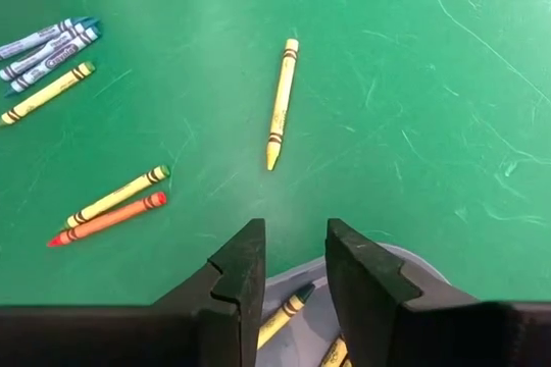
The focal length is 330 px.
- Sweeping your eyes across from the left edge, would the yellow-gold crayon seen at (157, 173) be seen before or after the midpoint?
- Before.
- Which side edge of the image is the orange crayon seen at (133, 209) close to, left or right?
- Left.
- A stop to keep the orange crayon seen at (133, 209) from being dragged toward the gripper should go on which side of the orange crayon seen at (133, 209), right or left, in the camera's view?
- Right.
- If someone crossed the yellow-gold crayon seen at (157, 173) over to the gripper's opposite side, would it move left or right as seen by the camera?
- Right.
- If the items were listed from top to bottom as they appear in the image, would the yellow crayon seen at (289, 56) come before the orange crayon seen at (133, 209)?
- Yes.
